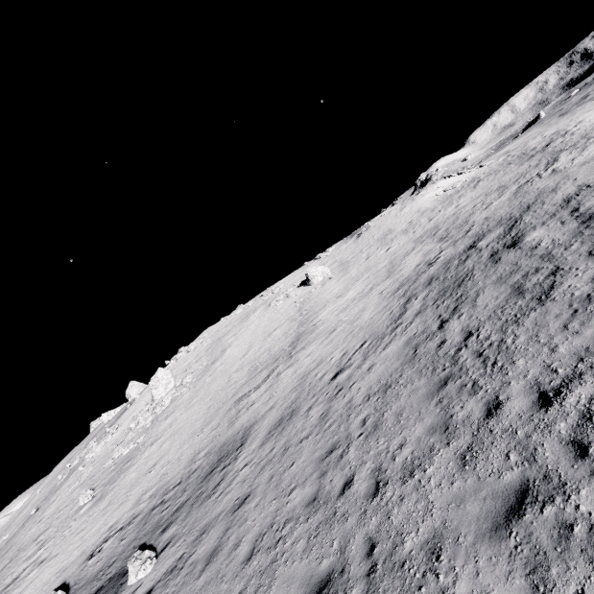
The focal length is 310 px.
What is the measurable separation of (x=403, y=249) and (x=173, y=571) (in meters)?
28.0

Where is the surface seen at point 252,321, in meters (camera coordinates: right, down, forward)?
(-5.99, 3.37, 41.25)

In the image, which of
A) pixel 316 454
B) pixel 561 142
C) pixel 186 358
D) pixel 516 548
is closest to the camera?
pixel 516 548

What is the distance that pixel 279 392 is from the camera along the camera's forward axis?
19198 millimetres

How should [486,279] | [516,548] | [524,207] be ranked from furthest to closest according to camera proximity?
[524,207]
[486,279]
[516,548]

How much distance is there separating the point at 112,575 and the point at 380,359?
14.8 meters

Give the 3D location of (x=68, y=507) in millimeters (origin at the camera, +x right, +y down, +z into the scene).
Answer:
(-20459, 18799, 27527)

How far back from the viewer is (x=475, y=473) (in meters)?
5.90

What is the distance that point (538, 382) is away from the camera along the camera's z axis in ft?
22.0

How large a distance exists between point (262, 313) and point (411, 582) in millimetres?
37956

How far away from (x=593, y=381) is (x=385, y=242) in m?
34.1

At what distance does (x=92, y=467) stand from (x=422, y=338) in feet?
124

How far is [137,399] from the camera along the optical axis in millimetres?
44674

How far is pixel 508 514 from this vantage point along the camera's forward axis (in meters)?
4.92

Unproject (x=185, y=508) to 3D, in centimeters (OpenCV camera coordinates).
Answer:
(-510, 964, 1408)

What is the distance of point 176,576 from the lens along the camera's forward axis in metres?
10.0

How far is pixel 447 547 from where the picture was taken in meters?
5.13

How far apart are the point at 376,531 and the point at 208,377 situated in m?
29.3

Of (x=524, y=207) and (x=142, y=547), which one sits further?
(x=524, y=207)

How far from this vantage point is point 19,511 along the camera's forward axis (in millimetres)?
53663

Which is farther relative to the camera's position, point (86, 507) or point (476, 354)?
point (86, 507)

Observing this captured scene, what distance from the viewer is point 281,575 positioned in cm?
706

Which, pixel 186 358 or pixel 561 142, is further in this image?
pixel 186 358
